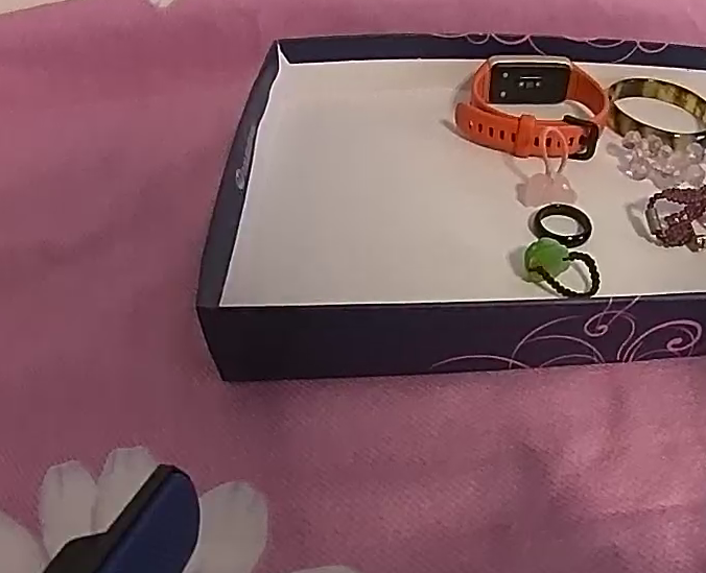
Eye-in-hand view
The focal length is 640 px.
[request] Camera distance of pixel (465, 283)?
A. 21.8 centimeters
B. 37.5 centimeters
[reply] A.
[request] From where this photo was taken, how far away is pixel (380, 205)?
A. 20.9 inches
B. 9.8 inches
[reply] B.
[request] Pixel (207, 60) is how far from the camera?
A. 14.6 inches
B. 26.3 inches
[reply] A.
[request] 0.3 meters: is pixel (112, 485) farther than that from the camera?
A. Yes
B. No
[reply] B.
